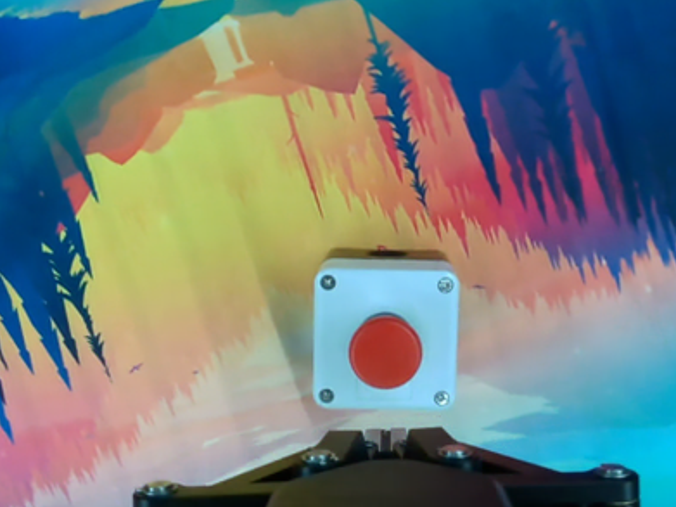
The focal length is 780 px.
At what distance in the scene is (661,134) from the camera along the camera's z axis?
1.392 ft

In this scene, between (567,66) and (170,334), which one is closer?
(567,66)

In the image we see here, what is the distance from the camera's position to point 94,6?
43.3cm

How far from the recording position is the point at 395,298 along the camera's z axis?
1.254ft

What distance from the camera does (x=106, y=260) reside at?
0.457 metres

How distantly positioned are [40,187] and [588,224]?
0.310 meters

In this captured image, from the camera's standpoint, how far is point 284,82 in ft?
1.423

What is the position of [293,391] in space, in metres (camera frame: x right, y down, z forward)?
(-0.026, 0.081, 0.462)

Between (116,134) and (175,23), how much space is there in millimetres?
69

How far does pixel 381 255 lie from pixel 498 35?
0.453ft

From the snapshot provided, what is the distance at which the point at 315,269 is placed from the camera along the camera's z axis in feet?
1.477

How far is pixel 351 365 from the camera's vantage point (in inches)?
14.45

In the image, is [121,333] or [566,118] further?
[121,333]

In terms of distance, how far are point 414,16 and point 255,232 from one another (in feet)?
0.490

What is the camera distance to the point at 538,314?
17.55 inches

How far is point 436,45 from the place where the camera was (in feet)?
1.395

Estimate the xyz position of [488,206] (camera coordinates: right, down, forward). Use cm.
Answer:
(8.5, -2.6, 43.8)

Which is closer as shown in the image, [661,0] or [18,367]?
[661,0]

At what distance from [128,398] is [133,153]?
144 millimetres

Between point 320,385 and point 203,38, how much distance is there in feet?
0.650

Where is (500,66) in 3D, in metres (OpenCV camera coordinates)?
(0.090, -0.103, 0.424)
